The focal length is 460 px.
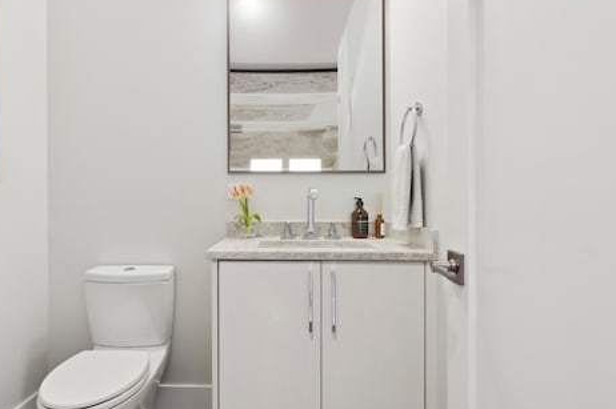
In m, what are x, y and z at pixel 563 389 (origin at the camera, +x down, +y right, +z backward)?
(0.25, 0.34, -0.64)

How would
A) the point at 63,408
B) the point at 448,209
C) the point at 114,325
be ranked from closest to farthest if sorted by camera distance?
the point at 448,209
the point at 63,408
the point at 114,325

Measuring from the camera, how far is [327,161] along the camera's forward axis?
2243mm

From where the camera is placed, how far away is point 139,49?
2.16 metres

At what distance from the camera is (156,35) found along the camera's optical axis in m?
2.17

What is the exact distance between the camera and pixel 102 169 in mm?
2148

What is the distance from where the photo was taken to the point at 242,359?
1.61 meters

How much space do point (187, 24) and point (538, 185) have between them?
1.94 m

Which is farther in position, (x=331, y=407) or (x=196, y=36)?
(x=196, y=36)

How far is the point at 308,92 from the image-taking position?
7.34ft

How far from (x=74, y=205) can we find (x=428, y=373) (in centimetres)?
174

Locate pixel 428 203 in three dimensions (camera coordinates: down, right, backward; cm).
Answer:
(0, 45, -176)

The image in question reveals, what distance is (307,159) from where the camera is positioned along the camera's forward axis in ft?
7.35

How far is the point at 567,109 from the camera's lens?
632 millimetres

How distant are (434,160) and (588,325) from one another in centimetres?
114

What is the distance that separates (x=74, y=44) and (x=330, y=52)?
1.25 metres

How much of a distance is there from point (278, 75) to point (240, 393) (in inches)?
57.1

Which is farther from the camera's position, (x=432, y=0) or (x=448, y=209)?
(x=432, y=0)

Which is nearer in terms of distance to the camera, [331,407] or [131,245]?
[331,407]

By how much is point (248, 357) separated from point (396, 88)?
4.43ft

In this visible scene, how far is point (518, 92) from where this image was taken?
741mm

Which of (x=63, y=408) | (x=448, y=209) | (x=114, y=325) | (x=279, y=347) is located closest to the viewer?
(x=448, y=209)

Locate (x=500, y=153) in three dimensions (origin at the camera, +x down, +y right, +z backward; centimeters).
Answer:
(-8, 32, -79)
